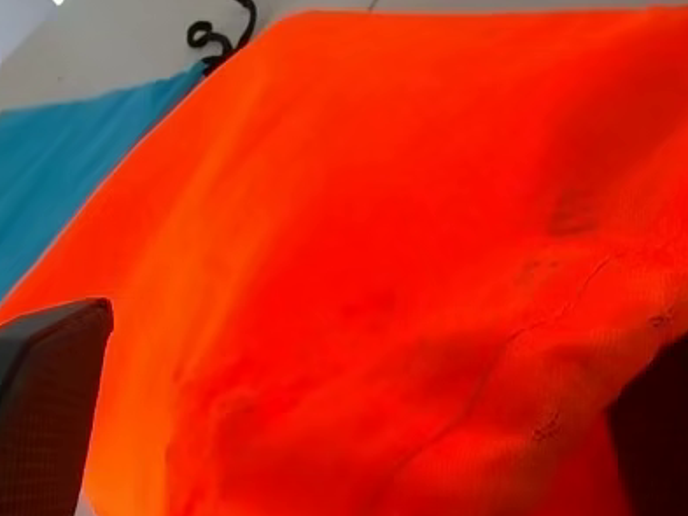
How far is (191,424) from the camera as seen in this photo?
11.8 centimetres

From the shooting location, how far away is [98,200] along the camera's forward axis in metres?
0.232

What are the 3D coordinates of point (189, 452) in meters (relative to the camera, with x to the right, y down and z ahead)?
(-0.025, 0.032, 0.112)

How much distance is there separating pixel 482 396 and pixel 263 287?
0.069 meters

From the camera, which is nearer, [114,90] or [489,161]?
[489,161]

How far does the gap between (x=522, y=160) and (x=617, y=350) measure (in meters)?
0.059

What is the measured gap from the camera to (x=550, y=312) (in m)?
0.084

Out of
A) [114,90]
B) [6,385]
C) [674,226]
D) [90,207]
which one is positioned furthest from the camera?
[114,90]

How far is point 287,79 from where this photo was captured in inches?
8.25

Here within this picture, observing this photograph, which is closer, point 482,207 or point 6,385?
point 6,385

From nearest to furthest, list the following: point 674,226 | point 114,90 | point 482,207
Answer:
1. point 674,226
2. point 482,207
3. point 114,90

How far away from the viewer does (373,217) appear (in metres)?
0.141

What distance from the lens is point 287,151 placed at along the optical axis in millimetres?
178

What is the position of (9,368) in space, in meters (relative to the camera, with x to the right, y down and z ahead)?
(-0.034, 0.011, 0.068)

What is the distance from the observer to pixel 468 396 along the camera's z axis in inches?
3.18

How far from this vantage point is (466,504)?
7.0 centimetres

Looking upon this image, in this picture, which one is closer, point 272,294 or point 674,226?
point 674,226

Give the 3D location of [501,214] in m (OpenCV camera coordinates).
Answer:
(0.027, -0.008, 0.123)

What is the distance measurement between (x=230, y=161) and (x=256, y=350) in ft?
0.256

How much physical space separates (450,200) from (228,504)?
6.9cm

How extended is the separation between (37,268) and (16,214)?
0.126 meters

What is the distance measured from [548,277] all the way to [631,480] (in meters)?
0.026

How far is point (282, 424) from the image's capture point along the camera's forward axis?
102mm
